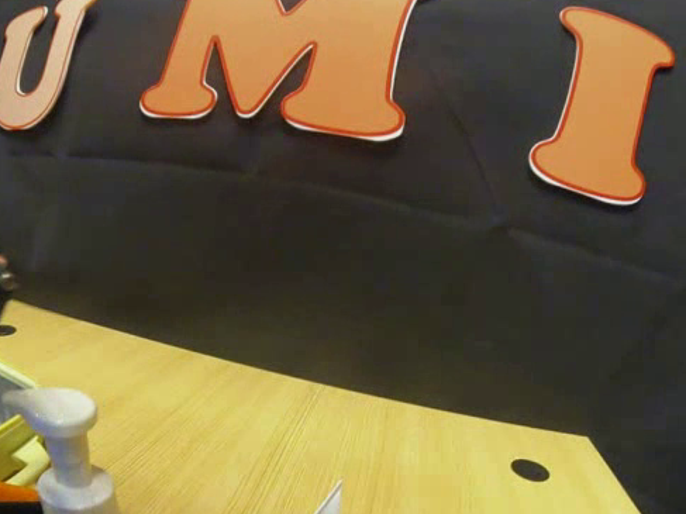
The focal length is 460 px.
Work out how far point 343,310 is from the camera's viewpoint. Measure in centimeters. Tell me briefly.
Looks like 57.6 cm.
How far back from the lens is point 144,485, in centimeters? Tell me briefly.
It's 33.0 cm away.
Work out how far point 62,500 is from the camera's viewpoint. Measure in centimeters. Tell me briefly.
The depth is 16.2 cm.
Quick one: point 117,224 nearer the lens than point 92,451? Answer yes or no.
no
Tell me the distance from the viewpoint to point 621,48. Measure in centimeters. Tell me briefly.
The camera is 44.4 cm from point 621,48.
